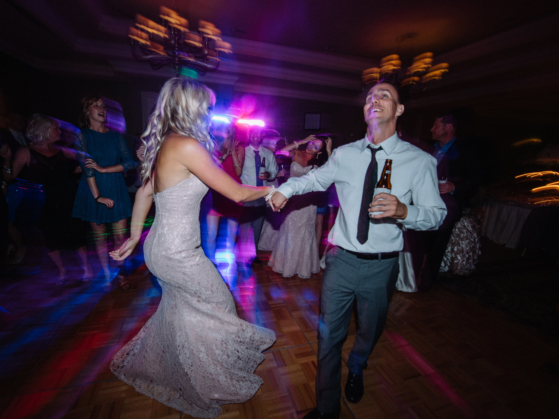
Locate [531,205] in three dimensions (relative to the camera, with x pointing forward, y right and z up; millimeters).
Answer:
(4758, 4749, 78)

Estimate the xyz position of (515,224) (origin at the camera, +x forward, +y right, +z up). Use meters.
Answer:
(4.95, 4.62, -0.29)

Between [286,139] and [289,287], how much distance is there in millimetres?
4904

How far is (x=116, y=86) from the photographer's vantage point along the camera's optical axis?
229 inches

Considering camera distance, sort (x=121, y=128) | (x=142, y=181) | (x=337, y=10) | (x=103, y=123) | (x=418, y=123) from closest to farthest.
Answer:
(x=142, y=181) → (x=103, y=123) → (x=337, y=10) → (x=121, y=128) → (x=418, y=123)

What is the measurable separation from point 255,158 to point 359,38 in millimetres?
3151

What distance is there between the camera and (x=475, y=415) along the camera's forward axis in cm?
162

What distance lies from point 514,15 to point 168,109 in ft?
16.8

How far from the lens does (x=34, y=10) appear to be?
10.5ft

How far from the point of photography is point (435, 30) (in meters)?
4.14

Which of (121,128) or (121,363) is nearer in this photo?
(121,363)

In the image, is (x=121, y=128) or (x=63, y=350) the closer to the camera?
(x=63, y=350)

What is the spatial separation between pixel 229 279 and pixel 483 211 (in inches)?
220

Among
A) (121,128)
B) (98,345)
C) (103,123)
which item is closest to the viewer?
(98,345)

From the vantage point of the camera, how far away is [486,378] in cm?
189

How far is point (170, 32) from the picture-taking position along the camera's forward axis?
10.2 ft

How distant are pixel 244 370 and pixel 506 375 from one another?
1996mm

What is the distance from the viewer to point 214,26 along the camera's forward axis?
433 cm

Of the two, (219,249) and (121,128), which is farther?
(121,128)

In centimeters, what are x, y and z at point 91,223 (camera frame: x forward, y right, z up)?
(256, -201, -16)

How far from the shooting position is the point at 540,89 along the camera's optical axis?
523cm

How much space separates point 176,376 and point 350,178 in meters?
1.58

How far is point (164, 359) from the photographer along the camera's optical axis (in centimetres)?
152
